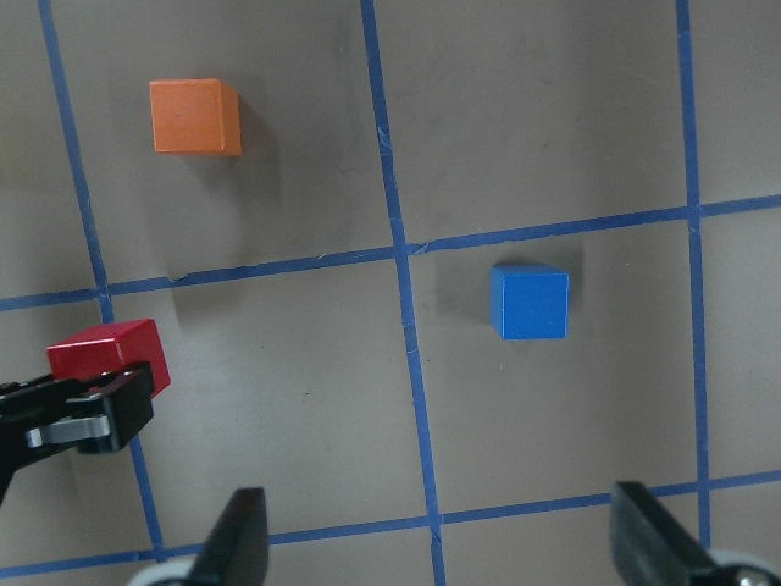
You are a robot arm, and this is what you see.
For the jaws to point directly at the blue block @ <530, 296>, the camera frame direction is up.
For alignment with the red block @ <112, 347>, the direction of travel is left.
The horizontal offset in the image from the tool tip to the blue block @ <530, 296> is 0.088 m to the right.
